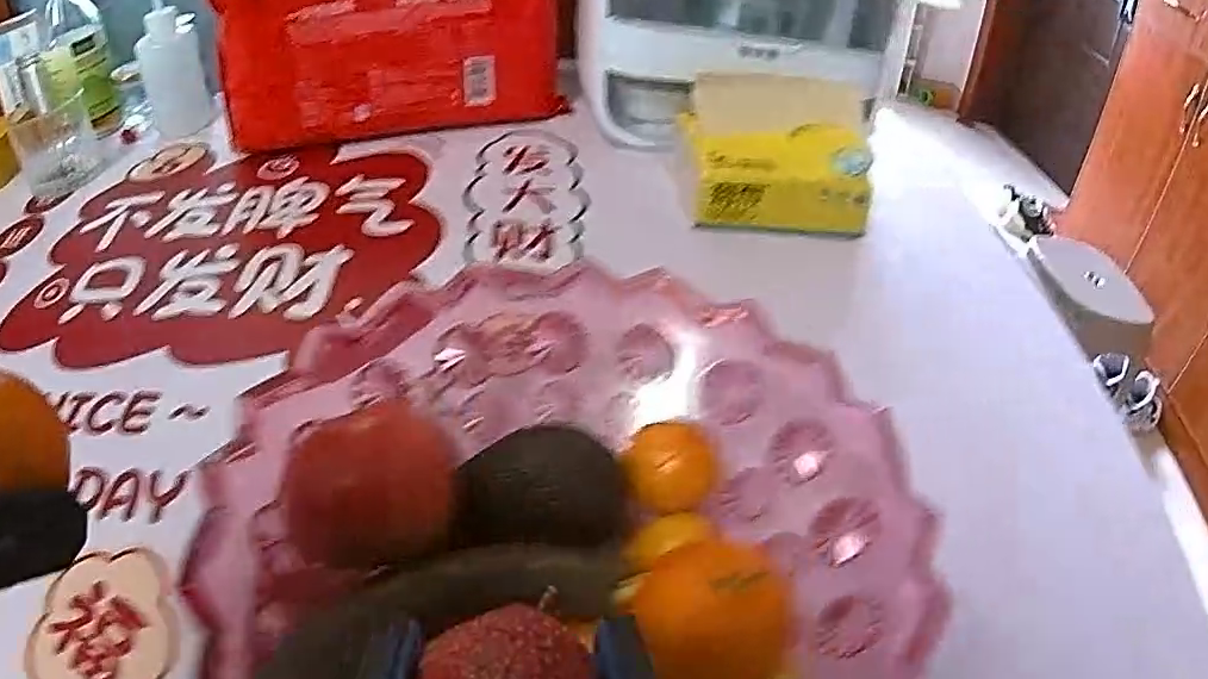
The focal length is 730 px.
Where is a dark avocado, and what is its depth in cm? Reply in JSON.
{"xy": [546, 480], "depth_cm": 27.6}
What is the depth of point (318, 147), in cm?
57.6
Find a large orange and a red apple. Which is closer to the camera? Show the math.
Large orange: pixel (711, 610), depth ~ 16.9 cm
Red apple: pixel (373, 475), depth ~ 23.9 cm
Depths: 16.9 < 23.9
Closer: large orange
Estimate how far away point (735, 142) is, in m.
0.459
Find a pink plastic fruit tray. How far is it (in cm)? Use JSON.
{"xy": [499, 352], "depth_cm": 33.7}
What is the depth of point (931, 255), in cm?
47.1
